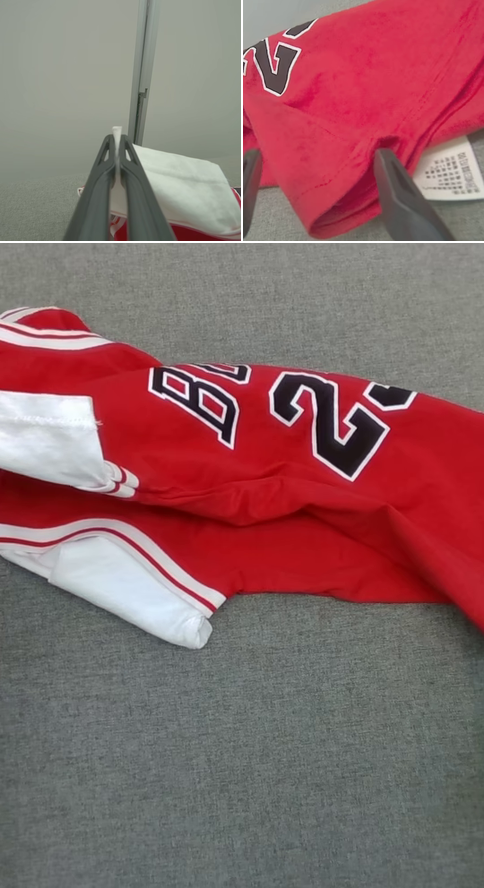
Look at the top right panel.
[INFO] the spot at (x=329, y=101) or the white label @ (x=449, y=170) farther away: spot at (x=329, y=101)
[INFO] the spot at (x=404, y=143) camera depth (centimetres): 12.8
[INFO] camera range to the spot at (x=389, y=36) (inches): 7.1
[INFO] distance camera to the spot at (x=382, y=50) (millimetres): 177
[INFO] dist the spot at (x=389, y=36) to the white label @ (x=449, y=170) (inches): 3.7
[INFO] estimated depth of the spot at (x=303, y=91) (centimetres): 19.8
